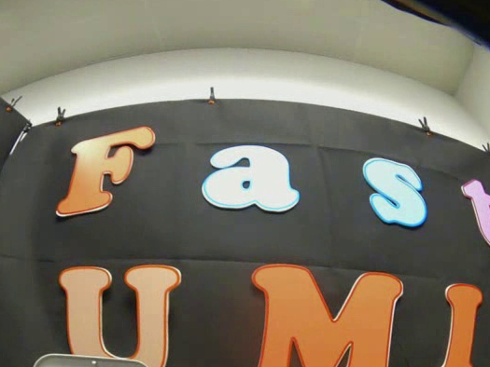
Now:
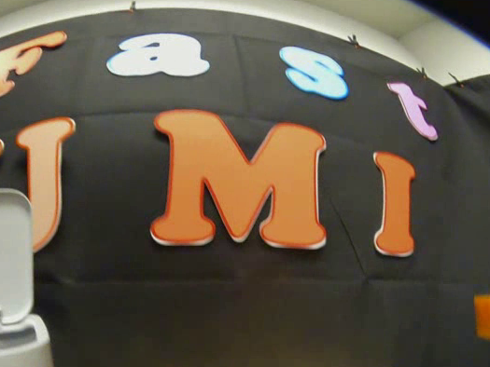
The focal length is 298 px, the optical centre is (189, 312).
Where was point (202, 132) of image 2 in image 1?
[294, 290]
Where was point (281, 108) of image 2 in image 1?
[365, 250]
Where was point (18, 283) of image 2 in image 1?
out of view
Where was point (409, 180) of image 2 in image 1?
[476, 306]
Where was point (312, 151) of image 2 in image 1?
[390, 300]
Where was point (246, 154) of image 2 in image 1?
[331, 310]
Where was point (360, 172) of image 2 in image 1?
[431, 312]
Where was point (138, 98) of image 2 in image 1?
[235, 240]
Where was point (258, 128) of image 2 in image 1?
[343, 279]
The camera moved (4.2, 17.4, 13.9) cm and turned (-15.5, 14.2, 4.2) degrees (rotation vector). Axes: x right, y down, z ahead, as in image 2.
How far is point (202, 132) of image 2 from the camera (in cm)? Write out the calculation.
In image 1: (294, 290)
Lens distortion: too large to triangulate
Depth by eye ~ 52.0 cm
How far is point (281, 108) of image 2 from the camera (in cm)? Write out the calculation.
In image 1: (365, 250)
Lens distortion: too large to triangulate
Depth by eye ~ 52.8 cm
